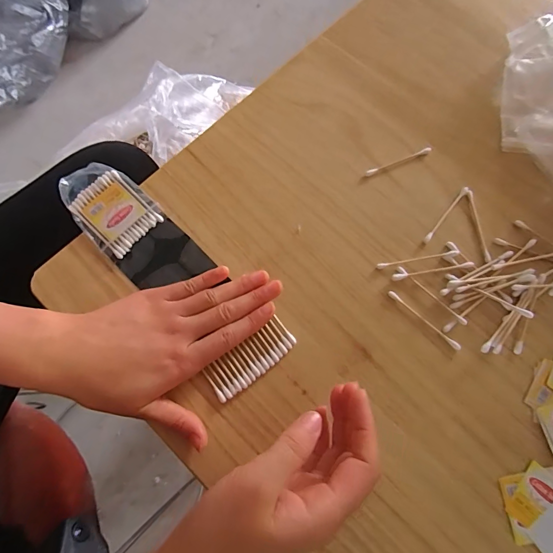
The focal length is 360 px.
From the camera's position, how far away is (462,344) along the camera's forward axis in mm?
290

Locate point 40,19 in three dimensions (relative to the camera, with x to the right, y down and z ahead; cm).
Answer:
(-52.1, -56.8, 78.9)

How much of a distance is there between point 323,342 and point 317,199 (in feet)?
0.43

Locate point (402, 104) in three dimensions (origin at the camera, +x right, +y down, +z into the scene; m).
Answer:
(0.125, -0.170, 0.353)

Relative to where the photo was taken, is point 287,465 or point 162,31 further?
point 162,31

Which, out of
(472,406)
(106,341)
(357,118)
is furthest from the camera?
(357,118)

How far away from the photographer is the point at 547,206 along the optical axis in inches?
12.91

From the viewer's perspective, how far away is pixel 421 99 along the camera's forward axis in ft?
1.17

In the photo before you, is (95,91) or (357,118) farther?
(95,91)

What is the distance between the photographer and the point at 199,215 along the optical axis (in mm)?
325

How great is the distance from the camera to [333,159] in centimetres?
34.0

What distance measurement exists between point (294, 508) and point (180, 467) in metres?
0.63

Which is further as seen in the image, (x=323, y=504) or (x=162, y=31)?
(x=162, y=31)

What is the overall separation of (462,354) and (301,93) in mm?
288

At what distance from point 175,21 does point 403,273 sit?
112.9cm

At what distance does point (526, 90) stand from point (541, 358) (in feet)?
0.85

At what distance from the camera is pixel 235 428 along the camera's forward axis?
274 mm

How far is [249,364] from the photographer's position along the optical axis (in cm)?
28.5

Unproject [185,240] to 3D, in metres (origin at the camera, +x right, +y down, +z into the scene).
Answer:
(-0.082, -0.032, 0.320)

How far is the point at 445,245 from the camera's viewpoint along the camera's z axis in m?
0.32

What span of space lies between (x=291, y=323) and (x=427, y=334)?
0.11m

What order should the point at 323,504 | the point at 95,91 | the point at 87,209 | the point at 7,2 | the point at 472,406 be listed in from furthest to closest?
the point at 95,91
the point at 7,2
the point at 87,209
the point at 472,406
the point at 323,504

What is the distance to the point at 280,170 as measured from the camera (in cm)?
33.6
